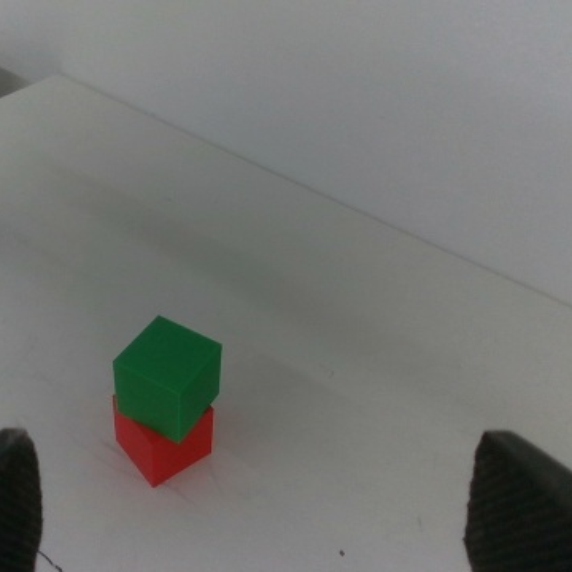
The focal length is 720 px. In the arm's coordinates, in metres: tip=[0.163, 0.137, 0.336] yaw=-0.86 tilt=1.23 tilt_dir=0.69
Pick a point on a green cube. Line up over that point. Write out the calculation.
Green cube: pixel (167, 374)
Going straight down, the gripper lands: below the picture
Offset right in the picture ≈ -0.025 m
Offset up in the picture ≈ 0.235 m
Picture right, in the arm's axes = (cos(yaw), sin(yaw)) = (cos(-0.86), sin(-0.86)) = (0.652, -0.758)
Picture up, in the arm's axes = (-sin(yaw), cos(yaw)) = (0.758, 0.652)
Move = offset right · picture right + offset up · picture up = -0.025 · (0.652, -0.758) + 0.235 · (0.758, 0.652) = (0.162, 0.172) m
Goal = tip + move = (0.163, 0.137) + (0.162, 0.172) = (0.325, 0.309) m
Distance to move = √(0.162² + 0.172²) = 0.236 m
Lined up to begin with (within 0.02 m)? 0.236 ≥ 0.02, so no
